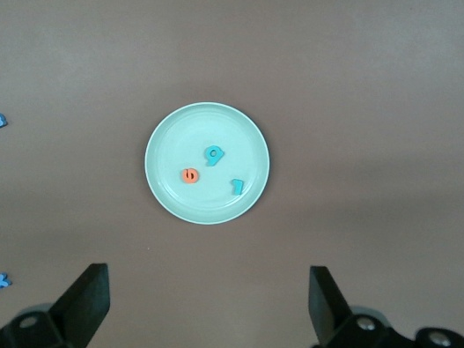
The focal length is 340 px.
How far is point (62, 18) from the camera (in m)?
0.532
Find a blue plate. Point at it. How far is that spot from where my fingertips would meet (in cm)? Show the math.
Where the fingertips would meet: pixel (212, 273), depth: about 16.4 cm
Blue plate: pixel (209, 138), depth: about 55.7 cm
Forward = object depth - fingertip depth = 55.7 - 16.4 = 39.3 cm
Right of the fingertips: about -2.9 cm
Down from the fingertips: about -7.7 cm
Straight-line distance = sqrt(forward^2 + right^2 + down^2) = sqrt(39.3^2 + (-2.9)^2 + (-7.7)^2) = 40.2 cm
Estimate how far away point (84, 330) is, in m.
0.126
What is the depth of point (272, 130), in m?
0.563
